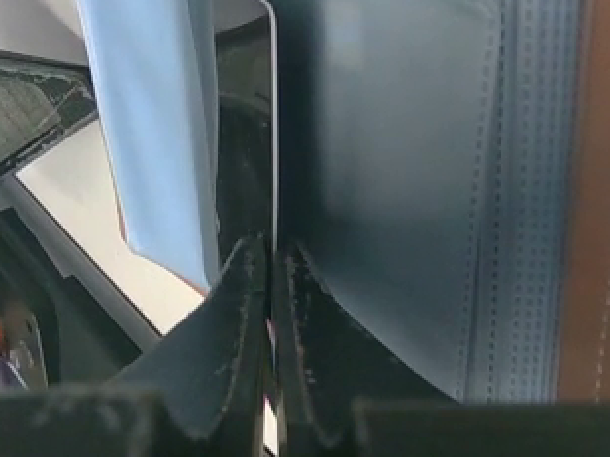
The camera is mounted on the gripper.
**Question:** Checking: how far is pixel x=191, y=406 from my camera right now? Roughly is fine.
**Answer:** 7 cm, roughly.

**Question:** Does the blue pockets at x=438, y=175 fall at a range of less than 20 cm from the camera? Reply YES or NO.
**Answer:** YES

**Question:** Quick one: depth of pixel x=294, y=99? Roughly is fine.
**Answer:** Estimated at 14 cm.

